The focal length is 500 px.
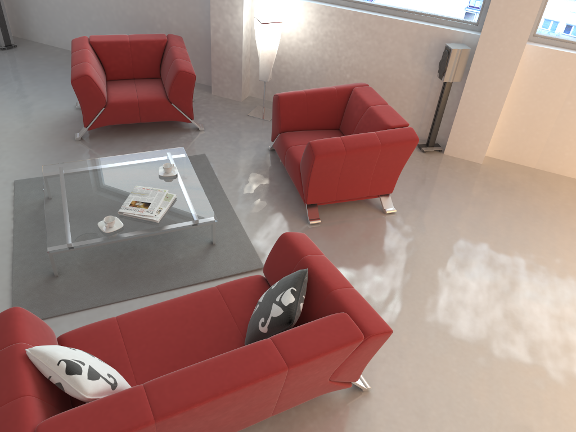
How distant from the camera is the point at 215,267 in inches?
145

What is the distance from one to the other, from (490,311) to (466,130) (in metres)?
2.20

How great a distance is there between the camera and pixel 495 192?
4.79m

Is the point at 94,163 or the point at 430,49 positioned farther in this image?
the point at 430,49

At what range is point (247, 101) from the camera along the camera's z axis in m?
5.96

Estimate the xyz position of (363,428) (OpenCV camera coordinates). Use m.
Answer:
(0.42, 1.19, 2.78)

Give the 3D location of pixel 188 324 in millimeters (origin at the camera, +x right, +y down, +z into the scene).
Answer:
(-552, 602, 2773)

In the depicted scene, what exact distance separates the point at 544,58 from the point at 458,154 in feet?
3.87

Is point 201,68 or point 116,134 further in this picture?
point 201,68

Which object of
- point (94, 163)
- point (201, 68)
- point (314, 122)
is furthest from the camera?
point (201, 68)

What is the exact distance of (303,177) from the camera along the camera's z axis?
409 centimetres

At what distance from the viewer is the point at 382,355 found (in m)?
3.19

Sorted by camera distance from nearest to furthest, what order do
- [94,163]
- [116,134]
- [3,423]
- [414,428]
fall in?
1. [3,423]
2. [414,428]
3. [94,163]
4. [116,134]

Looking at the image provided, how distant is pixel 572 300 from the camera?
12.2 feet

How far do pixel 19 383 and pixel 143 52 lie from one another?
403 centimetres

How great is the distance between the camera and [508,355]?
128 inches

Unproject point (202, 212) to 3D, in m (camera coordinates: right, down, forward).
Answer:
(-0.64, -0.02, 3.73)

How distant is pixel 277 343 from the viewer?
230 cm

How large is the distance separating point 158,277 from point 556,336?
2.79m

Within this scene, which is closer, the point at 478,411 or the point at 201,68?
the point at 478,411

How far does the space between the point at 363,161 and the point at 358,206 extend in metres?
0.54

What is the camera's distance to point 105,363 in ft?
8.04

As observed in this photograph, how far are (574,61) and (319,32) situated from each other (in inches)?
96.6
